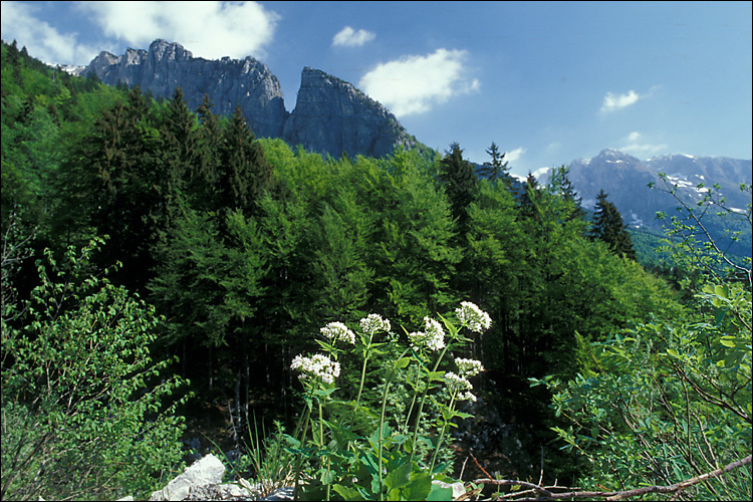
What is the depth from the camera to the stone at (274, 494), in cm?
197.1
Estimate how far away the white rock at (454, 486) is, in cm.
235.5
